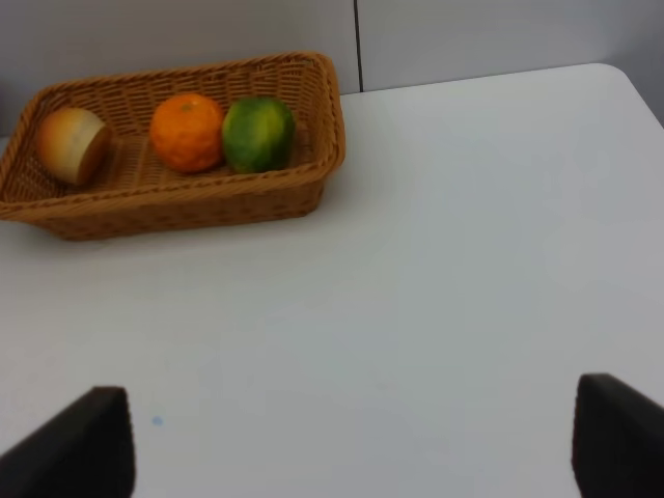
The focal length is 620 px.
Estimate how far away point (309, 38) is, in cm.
65.0
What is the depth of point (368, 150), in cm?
61.3
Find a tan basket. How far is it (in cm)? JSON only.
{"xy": [135, 196], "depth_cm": 50.1}
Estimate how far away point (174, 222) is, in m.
0.55
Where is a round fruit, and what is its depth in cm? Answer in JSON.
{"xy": [185, 127], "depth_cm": 56.6}
